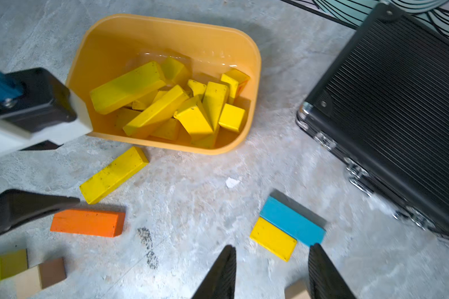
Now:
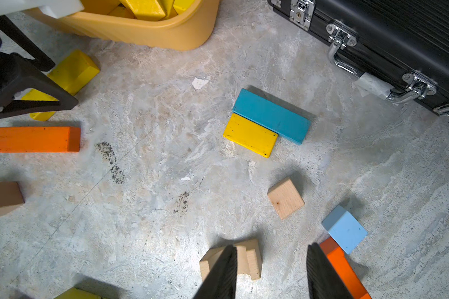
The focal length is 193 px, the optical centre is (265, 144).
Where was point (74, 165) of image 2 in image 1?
[114, 246]
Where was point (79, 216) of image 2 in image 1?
[113, 296]
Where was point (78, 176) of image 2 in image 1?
[117, 258]
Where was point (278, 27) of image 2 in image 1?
[302, 140]
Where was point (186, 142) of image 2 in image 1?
[215, 235]
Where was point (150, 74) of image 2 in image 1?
[191, 170]
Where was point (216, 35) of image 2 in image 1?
[249, 142]
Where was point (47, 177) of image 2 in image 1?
[90, 256]
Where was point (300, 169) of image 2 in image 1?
hidden
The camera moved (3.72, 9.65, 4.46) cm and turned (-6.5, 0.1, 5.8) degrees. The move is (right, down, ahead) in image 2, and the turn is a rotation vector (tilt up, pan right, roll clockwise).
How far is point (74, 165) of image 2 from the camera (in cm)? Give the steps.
Match in image 1: (114, 246)
Lens distortion: small, but non-square pixels can throw off triangulation
Depth by eye ≈ 23.0 cm
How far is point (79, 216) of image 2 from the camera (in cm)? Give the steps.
Match in image 1: (113, 296)
Lens distortion: small, but non-square pixels can throw off triangulation
Depth by eye ≈ 22.6 cm
